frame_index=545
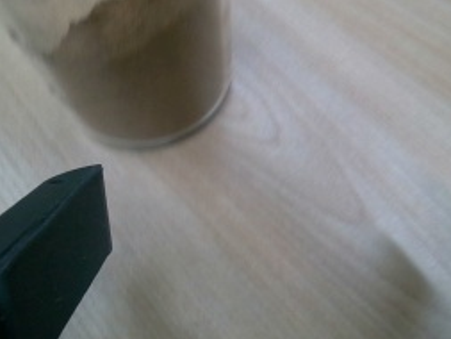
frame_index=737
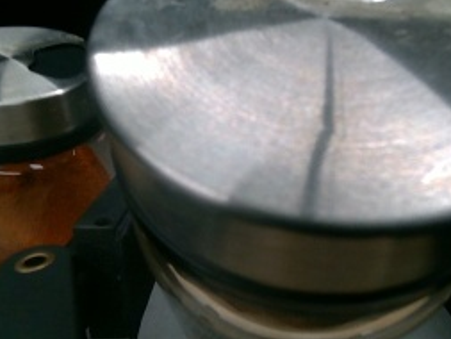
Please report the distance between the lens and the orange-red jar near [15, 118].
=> 136 millimetres
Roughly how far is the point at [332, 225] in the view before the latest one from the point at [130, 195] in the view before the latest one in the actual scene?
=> 70 millimetres
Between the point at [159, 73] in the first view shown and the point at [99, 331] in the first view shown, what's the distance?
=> 77 millimetres
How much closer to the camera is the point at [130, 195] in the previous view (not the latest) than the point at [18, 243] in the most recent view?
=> 27 millimetres
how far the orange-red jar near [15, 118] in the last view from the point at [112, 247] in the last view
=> 88 millimetres
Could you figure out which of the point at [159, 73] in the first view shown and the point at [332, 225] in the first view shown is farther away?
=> The point at [332, 225] in the first view shown
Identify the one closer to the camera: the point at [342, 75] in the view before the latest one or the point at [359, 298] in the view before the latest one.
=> The point at [359, 298] in the view before the latest one
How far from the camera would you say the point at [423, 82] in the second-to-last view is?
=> 157 millimetres
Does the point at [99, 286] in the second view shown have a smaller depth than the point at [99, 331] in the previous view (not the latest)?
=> Yes
